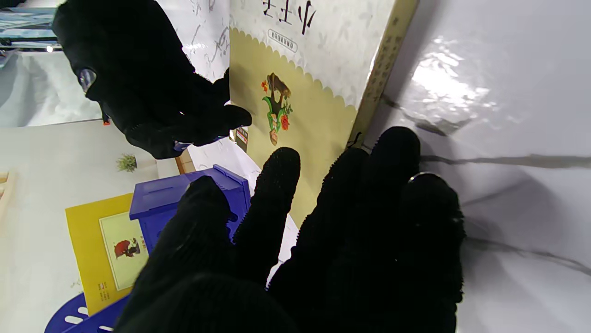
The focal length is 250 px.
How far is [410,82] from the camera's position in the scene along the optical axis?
0.095 metres

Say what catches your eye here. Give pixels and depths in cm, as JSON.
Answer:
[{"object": "book", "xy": [296, 83], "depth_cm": 14.2}]

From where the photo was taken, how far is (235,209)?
0.978ft

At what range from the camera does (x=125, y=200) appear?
35.5 cm

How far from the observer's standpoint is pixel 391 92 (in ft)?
0.340

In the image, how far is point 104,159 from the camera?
36.08 inches

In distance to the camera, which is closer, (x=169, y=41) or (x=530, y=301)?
(x=530, y=301)

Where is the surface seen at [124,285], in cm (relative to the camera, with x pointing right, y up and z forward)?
(-22.0, -15.1, 34.2)

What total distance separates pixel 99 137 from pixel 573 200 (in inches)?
48.47

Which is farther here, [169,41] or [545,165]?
[169,41]

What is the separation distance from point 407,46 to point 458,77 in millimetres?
23

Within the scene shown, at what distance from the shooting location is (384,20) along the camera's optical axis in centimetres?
8.7

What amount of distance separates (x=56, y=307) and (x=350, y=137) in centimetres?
77.8

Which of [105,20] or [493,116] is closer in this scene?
[493,116]

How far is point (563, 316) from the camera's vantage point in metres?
0.070

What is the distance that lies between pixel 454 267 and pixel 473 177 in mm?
31

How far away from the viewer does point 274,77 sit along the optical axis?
0.161 metres

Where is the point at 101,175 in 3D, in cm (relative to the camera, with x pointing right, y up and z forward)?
(-63.4, -0.4, 86.3)
